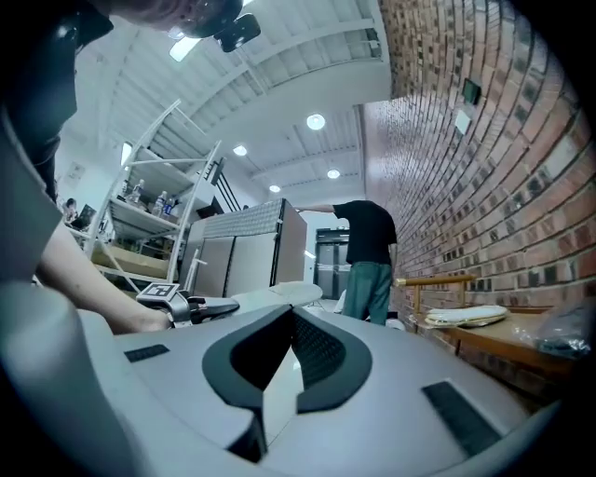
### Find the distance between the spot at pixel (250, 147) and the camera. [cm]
Looks like 521 centimeters.

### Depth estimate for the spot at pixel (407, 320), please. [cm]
About 111 centimeters from the camera.

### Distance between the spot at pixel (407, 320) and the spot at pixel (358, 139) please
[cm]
I'd say 524 centimeters.

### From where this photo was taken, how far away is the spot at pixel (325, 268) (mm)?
It's roughly 5776 millimeters from the lens.

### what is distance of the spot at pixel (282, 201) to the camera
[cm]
Roughly 184 centimeters from the viewpoint.

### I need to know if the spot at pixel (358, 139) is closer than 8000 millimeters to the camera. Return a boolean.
True

